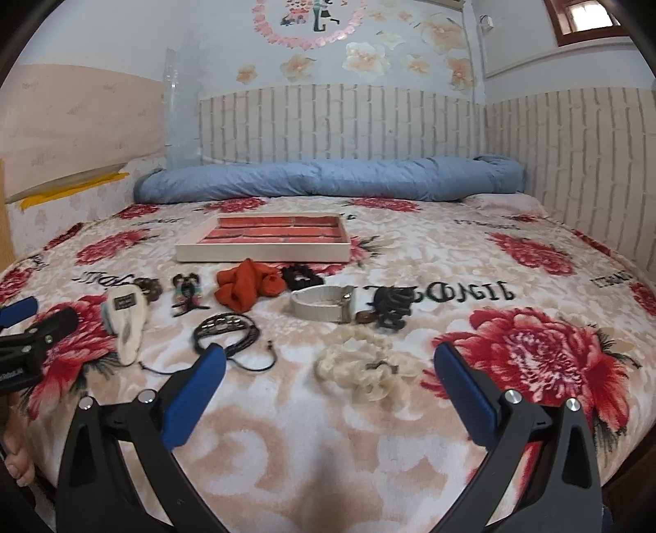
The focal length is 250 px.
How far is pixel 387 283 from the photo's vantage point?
375 millimetres

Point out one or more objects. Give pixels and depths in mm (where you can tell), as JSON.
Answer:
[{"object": "white watch band", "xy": [322, 303]}, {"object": "cream chain-link clip", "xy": [364, 369]}, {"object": "rolled blue quilt", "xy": [328, 180], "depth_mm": 1025}, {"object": "shallow cream tray", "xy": [262, 252], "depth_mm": 426}]

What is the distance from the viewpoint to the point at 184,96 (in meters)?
1.174

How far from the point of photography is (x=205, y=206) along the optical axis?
0.934 m

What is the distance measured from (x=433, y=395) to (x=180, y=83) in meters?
1.977

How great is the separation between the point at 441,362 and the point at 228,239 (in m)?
0.532

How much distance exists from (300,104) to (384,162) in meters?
0.637

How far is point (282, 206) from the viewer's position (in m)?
0.870

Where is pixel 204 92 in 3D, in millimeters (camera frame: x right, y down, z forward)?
(-800, -1132, 1178)

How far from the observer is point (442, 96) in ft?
3.848

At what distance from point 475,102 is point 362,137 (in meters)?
0.822

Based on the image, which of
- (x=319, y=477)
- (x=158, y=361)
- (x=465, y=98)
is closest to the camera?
(x=319, y=477)

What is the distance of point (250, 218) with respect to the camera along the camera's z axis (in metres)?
0.633

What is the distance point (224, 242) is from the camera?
522mm

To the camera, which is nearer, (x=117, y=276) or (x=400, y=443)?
(x=400, y=443)

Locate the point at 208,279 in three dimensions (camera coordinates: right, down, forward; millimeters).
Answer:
(-199, 16, 381)

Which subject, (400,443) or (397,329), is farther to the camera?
(397,329)

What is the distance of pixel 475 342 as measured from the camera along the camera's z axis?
22.2 centimetres
